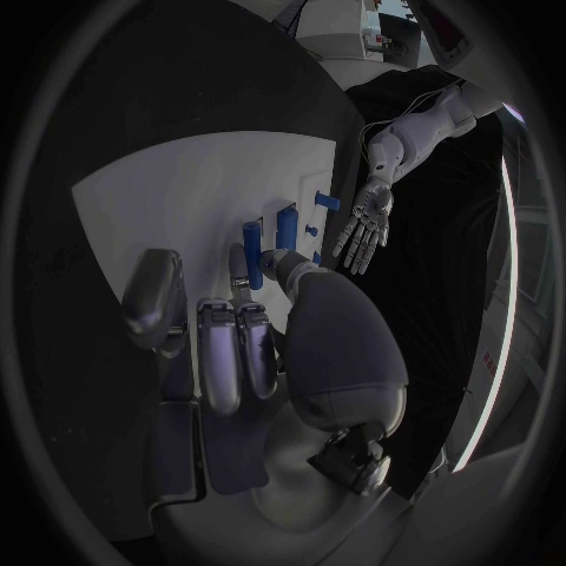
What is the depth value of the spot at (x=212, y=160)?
About 10.6cm
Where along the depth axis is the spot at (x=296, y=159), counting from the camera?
About 20.0cm
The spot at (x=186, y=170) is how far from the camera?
About 9.1cm
